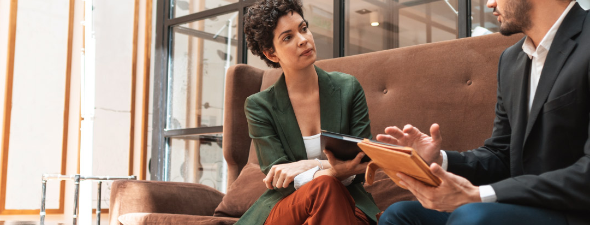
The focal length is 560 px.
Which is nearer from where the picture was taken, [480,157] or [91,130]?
[480,157]

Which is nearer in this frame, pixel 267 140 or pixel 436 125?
pixel 436 125

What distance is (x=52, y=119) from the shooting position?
5.26 m

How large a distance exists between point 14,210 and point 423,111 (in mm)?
4207

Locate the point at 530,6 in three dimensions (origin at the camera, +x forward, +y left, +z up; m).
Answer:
(1.26, -0.53, 0.24)

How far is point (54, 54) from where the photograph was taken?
17.5 ft

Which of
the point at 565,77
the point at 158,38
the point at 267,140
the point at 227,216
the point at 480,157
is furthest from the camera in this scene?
the point at 158,38

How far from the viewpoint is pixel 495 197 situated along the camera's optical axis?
1083mm

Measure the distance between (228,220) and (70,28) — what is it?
168 inches

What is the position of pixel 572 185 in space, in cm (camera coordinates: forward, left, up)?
(102, -51, -13)

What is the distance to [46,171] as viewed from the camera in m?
5.20

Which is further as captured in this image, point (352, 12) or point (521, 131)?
point (352, 12)

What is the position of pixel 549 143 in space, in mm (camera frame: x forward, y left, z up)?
(1144, -524, -64)

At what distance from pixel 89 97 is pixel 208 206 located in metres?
1.85

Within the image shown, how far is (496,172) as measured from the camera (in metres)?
1.37

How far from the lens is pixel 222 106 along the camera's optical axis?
420 cm

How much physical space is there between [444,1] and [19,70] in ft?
13.0

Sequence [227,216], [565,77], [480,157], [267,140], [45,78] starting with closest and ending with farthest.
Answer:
[565,77]
[480,157]
[267,140]
[227,216]
[45,78]

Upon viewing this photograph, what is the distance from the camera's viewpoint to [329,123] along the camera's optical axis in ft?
6.10

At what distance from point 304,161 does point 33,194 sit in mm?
4169

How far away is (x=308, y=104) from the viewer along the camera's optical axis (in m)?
1.95

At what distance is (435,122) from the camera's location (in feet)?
6.76

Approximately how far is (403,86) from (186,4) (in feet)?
8.25
